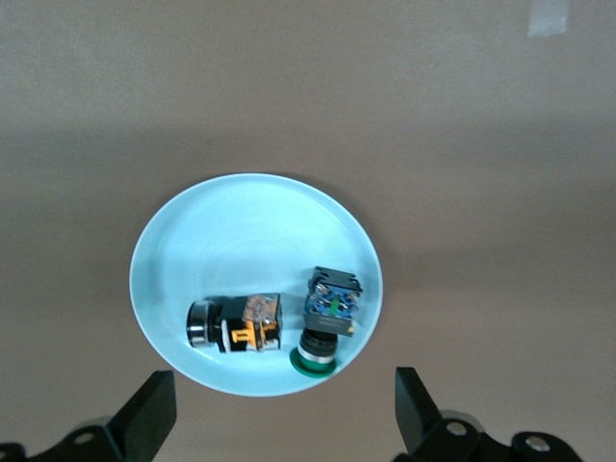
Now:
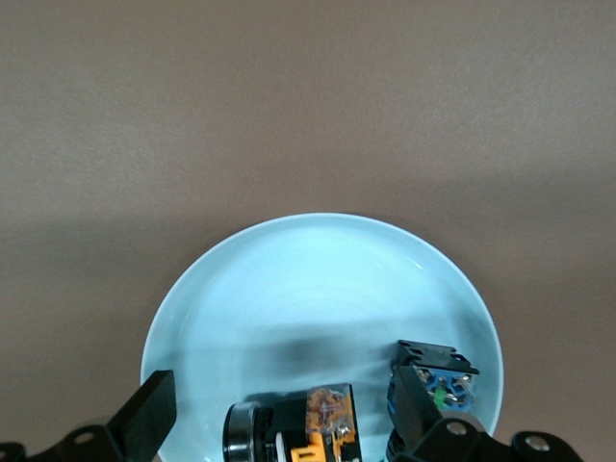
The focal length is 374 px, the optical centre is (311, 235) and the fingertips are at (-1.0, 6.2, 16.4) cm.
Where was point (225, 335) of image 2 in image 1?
[191, 253]
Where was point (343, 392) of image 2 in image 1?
[273, 298]
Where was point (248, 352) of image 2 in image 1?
[208, 267]
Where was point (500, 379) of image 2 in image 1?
[379, 296]
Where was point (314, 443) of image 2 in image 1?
[247, 327]
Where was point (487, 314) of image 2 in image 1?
[374, 254]
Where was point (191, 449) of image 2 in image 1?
[164, 328]
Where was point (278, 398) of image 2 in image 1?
[227, 300]
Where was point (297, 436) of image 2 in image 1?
[236, 322]
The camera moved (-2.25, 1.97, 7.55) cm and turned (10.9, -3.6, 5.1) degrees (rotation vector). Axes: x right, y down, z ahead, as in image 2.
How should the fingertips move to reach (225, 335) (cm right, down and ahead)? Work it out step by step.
In image 1: (191, 253)
Lens distortion: small
Without the rotation = (191, 253) rotated by (-10.9, 3.6, -5.1) degrees = (219, 335)
Parallax in x = 219 − 225 = -6 px, too small to triangulate
Depth by eye ≈ 20.3 cm
Right of the camera = (x − centre x) × depth ÷ focal length = (225 − 311) × 20.3 ÷ 374 = -4.7 cm
Down from the camera = (y − centre y) × depth ÷ focal length = (335 − 235) × 20.3 ÷ 374 = 5.4 cm
Offset = (right, down, depth) − fingertips = (-4.7, 5.4, 20.3) − (-1.0, 6.2, 16.4) = (-3.7, -0.8, 3.9) cm
Between the fingers? no
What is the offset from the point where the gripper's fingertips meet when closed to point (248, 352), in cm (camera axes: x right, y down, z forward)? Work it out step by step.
In image 1: (208, 267)
Lens distortion: small, but the shift is too small to rely on once the turn is undone
Depth by eye ≈ 20.5 cm
Right of the camera = (x − centre x) × depth ÷ focal length = (248 − 311) × 20.5 ÷ 374 = -3.5 cm
Down from the camera = (y − centre y) × depth ÷ focal length = (352 − 235) × 20.5 ÷ 374 = 6.4 cm
Offset = (right, down, depth) − fingertips = (-3.5, 6.4, 20.5) − (-1.0, 6.2, 16.4) = (-2.5, 0.2, 4.1) cm
Between the fingers? no
